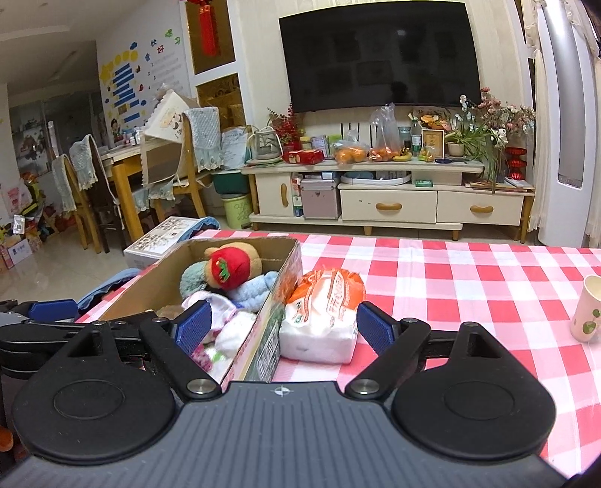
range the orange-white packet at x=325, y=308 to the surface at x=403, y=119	140 centimeters
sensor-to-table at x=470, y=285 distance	39 centimeters
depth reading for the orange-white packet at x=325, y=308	29 centimeters
